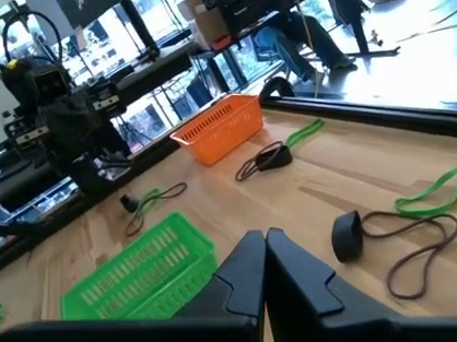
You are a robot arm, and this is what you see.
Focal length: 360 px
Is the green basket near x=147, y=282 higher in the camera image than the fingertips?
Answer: no
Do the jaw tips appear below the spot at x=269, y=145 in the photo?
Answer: yes
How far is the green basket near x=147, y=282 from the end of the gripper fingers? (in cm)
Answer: ~32.1cm
